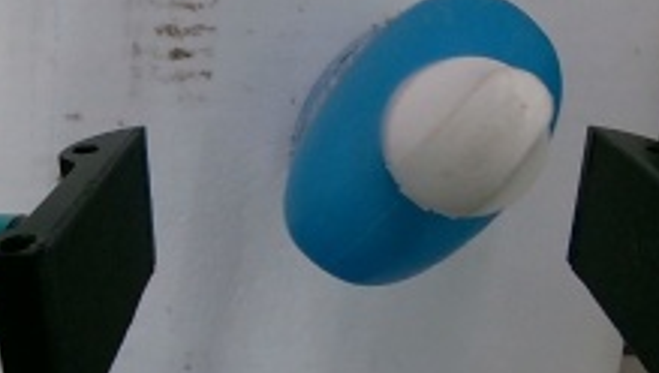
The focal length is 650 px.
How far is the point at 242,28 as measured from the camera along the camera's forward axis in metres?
0.310

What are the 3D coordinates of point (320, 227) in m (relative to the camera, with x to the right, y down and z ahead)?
(-0.002, 0.010, 0.166)

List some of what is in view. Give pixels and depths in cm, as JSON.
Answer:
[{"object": "bottle", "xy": [422, 157], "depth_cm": 12.7}]

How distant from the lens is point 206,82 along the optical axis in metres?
0.313

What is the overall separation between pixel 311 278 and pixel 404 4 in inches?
5.61

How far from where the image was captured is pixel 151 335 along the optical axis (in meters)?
0.333

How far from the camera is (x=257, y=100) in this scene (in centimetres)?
31.5

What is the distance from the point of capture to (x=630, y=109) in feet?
1.060

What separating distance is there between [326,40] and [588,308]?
0.190 m

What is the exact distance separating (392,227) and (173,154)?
18.9 cm

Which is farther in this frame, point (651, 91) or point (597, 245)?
point (651, 91)

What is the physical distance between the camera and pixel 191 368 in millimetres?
336

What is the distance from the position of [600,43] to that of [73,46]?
0.255m

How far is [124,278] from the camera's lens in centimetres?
9.6

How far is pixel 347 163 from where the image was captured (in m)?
0.152

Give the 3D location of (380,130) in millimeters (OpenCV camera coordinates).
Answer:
(11, -12, 139)

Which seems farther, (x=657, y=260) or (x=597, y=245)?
(x=597, y=245)
